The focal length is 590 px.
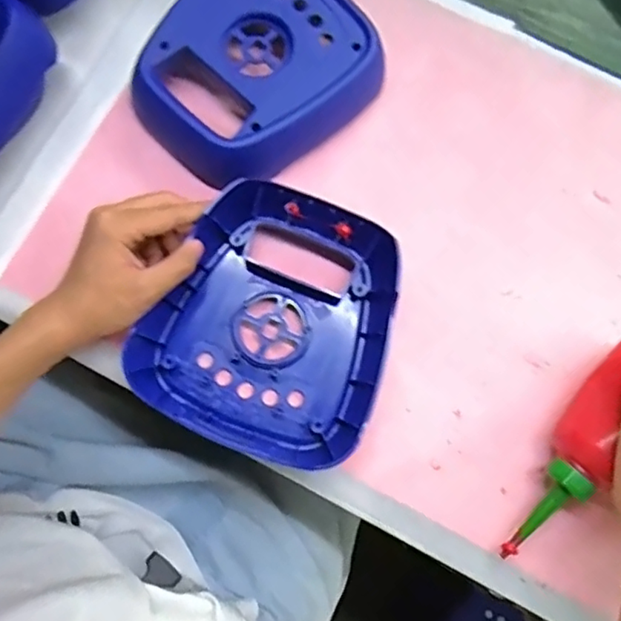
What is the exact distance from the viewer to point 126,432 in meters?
0.580

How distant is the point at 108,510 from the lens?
54.2 cm

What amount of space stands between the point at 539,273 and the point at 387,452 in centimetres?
18.1

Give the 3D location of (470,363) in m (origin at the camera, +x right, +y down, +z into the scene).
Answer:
(0.118, 0.039, 0.439)

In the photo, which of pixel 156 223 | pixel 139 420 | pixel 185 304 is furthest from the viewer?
pixel 139 420

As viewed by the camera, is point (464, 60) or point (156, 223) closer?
point (156, 223)

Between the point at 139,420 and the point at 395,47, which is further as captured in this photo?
the point at 139,420

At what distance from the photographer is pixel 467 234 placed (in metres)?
0.460

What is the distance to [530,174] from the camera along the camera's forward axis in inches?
18.54

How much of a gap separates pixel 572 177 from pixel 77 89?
0.410 metres

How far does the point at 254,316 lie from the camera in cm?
42.5

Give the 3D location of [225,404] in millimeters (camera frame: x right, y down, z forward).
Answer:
(-60, 67, 418)

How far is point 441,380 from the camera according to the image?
0.437 metres

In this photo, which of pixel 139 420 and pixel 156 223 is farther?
pixel 139 420

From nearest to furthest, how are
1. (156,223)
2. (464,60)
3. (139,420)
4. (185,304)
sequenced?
(156,223) → (185,304) → (464,60) → (139,420)

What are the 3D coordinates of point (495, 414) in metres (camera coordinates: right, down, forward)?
(0.132, 0.074, 0.429)

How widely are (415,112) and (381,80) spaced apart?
0.039m

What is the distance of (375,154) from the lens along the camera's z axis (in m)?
0.467

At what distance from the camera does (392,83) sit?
18.84 inches

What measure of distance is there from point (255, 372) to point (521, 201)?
0.247m

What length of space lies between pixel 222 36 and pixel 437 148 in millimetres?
192

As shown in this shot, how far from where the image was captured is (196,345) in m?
0.422

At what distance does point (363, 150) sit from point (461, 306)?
5.71 inches
